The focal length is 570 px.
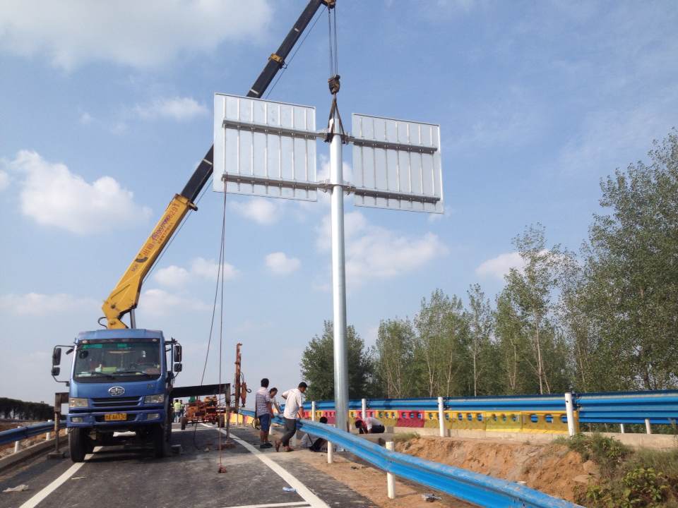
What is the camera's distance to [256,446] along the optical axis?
14.4 meters

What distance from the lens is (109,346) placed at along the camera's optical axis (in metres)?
13.0

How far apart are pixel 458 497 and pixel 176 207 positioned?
17576mm

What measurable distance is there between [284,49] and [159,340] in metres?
15.4

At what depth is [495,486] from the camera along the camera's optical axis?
5.05 m

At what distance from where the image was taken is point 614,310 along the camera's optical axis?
28.8 metres

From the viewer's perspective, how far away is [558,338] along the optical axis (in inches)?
1570

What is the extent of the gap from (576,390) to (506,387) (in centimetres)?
1495

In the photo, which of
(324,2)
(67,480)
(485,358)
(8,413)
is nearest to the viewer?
(67,480)

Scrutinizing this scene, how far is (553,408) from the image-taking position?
11.6 m

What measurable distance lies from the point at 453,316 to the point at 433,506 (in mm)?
46216

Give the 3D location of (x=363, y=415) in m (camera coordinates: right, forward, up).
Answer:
(0.77, 18.16, -5.15)

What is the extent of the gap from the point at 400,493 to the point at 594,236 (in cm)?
2758

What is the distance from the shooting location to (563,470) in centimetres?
990

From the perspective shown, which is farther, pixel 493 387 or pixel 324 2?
pixel 493 387

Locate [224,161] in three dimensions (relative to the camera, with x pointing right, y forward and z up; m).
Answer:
(-3.19, 15.87, 2.58)

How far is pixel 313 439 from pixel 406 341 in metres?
48.6

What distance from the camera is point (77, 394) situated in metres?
12.1

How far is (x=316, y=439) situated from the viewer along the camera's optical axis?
13.5m

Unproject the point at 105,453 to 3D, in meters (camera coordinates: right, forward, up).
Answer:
(-5.77, 14.12, -4.93)

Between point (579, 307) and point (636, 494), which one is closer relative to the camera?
point (636, 494)

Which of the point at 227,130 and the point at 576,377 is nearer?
the point at 227,130

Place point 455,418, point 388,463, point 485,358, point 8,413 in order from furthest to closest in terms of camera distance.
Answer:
point 485,358 → point 8,413 → point 455,418 → point 388,463
